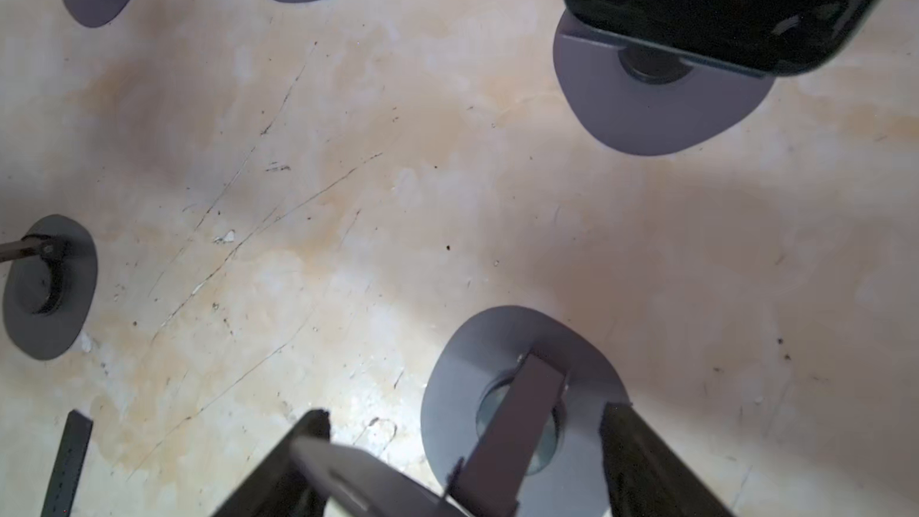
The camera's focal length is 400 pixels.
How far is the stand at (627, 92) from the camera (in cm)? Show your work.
Real size ≈ 7.4 cm
Endpoints: (555, 69), (732, 126)
Apparent size = √((732 − 555)² + (126 − 69)²) = 186 px
Depth = focal length × real size / apparent size = 400 × 7.4 / 186 = 15.9 cm
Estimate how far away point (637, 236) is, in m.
0.16
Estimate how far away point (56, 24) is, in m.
0.29
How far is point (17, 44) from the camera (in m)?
0.30
